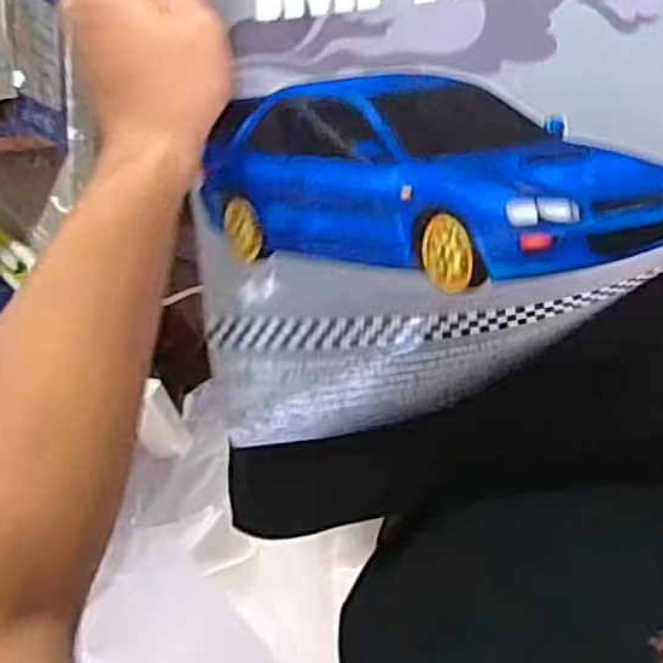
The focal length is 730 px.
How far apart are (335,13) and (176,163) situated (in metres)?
0.114

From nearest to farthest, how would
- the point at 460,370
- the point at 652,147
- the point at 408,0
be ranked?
the point at 652,147 → the point at 408,0 → the point at 460,370

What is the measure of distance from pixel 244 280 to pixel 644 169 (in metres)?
0.243

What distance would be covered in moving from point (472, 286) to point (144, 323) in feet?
0.545

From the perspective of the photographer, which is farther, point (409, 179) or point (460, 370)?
point (460, 370)

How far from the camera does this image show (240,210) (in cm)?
44.0

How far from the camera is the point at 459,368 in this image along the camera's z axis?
0.440 meters

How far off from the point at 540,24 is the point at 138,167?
0.209 meters

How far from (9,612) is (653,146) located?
33.8cm

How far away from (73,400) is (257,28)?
207 millimetres

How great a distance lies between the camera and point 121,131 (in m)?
0.375

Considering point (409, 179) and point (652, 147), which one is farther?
point (409, 179)

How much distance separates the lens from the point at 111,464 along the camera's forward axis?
38.8cm

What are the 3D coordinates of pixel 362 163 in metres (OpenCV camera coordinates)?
(0.018, -0.092, 0.387)

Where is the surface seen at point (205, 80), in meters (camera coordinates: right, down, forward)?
(-0.062, -0.132, 0.382)

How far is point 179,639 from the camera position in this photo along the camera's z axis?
31.79 inches

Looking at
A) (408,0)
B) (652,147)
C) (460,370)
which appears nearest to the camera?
(652,147)

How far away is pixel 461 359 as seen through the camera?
435 millimetres

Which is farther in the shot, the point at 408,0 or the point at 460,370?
the point at 460,370

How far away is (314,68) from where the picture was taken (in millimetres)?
387

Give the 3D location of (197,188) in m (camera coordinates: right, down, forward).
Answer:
(-0.076, -0.089, 0.454)

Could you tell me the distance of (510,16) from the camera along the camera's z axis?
340 mm

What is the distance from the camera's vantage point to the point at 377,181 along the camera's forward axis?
1.272 feet
